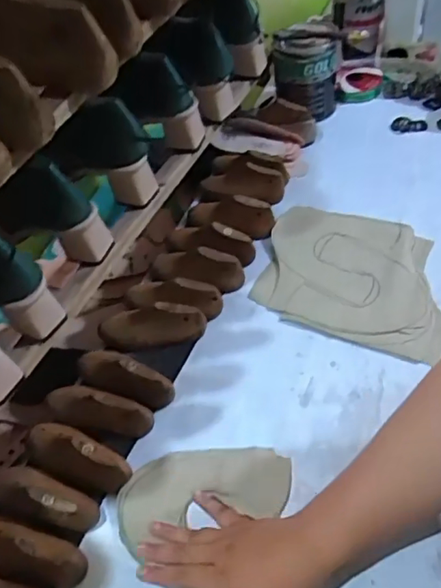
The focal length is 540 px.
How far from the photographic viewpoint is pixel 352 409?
24.34 inches

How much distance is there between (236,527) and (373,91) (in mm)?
834

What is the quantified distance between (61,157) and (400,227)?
0.472m

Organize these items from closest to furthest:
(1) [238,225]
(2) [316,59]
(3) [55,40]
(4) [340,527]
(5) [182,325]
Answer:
(4) [340,527] < (3) [55,40] < (5) [182,325] < (1) [238,225] < (2) [316,59]

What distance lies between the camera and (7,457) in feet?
2.579

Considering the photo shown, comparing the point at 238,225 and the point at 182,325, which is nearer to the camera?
the point at 182,325

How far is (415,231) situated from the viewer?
2.549 ft

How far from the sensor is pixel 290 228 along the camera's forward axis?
2.645ft

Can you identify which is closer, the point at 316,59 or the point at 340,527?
the point at 340,527

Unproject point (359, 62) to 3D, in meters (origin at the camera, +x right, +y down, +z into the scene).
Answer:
(0.271, -0.446, 1.067)

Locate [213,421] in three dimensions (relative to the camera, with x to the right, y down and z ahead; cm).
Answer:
(-0.8, 15.2, 63.5)

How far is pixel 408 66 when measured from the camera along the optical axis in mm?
1000

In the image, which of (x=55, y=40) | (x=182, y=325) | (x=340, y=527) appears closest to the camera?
(x=340, y=527)

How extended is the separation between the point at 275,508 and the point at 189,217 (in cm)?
46.8

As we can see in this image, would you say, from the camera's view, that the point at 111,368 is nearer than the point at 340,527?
No

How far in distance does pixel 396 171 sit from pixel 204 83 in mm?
338

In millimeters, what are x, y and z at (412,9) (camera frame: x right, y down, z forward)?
(391, -575, 1116)

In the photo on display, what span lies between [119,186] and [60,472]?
359mm

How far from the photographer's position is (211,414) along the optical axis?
64.2cm

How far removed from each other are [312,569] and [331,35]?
803mm

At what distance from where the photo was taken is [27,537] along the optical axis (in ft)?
1.748

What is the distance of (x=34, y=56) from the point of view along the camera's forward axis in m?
0.553

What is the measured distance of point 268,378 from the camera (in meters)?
0.666
